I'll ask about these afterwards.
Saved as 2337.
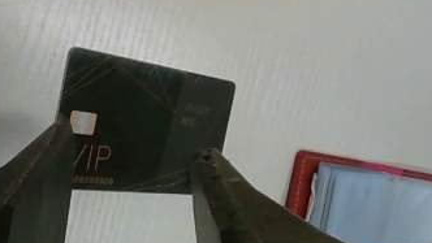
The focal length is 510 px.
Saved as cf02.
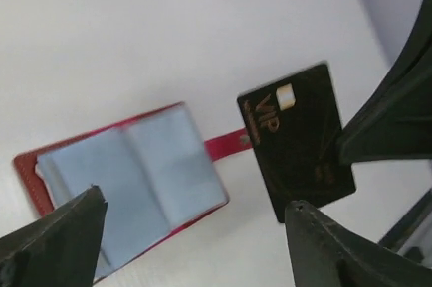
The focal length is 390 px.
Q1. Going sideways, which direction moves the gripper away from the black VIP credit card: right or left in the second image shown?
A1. Left.

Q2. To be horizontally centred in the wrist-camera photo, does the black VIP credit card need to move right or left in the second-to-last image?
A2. Right.

